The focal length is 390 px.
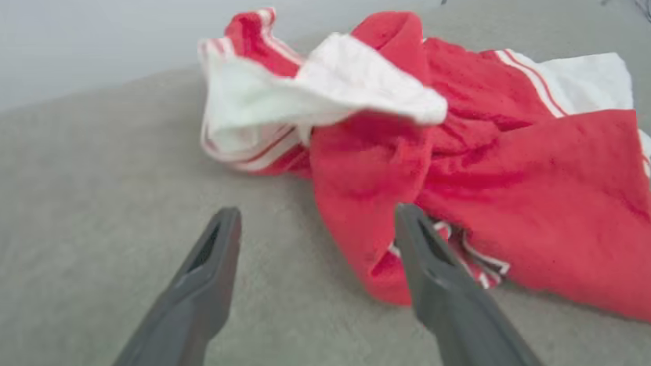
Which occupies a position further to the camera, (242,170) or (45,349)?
(242,170)

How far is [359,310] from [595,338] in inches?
4.63

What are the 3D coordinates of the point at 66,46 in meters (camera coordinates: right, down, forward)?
(-0.229, -0.120, 0.325)

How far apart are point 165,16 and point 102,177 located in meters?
0.198

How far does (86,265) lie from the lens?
0.196 meters

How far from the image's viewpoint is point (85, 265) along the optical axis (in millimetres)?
196

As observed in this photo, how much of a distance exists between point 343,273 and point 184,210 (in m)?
0.096

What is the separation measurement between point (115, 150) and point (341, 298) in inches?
6.71

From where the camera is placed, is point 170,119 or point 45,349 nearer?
point 45,349

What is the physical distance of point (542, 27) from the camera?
16.03 inches

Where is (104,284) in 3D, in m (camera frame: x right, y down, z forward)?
(-0.110, 0.050, 0.190)

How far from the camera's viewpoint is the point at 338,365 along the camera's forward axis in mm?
175

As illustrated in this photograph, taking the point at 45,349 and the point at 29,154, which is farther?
the point at 29,154

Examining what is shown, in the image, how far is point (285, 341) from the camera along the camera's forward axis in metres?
0.180

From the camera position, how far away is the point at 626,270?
0.614 feet

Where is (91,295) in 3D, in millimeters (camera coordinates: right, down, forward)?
(-114, 55, 187)

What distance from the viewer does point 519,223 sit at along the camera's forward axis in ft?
0.630

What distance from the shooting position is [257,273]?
19.8 centimetres

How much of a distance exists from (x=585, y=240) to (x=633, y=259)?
2.6 centimetres

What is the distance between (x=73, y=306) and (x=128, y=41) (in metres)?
0.264

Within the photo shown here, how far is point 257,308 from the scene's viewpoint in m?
0.188
